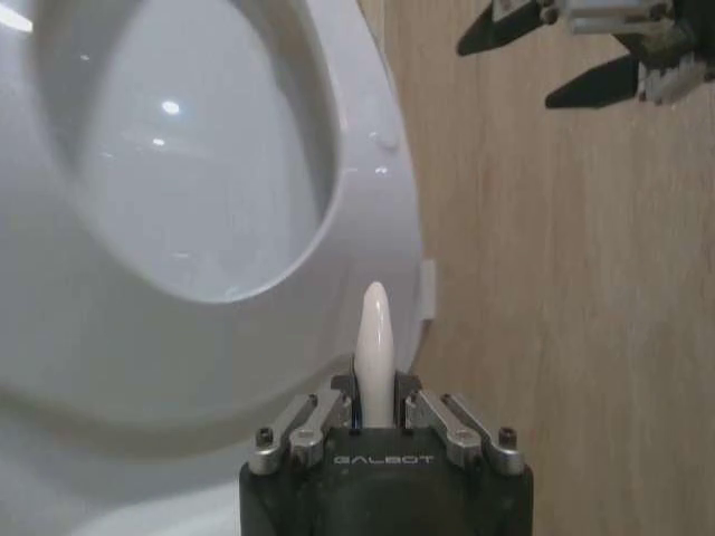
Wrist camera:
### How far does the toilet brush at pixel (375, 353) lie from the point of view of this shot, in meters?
0.176 meters from the camera.

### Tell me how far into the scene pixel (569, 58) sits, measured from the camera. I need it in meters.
Estimated at 0.549 meters.

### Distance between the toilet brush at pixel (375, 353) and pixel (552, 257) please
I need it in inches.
Straight line: 18.9 inches.

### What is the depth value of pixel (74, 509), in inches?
8.7 inches from the camera.

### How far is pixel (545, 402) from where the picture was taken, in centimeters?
It's roughly 55.1 centimeters from the lens.

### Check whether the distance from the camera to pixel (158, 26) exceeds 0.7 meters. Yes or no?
no

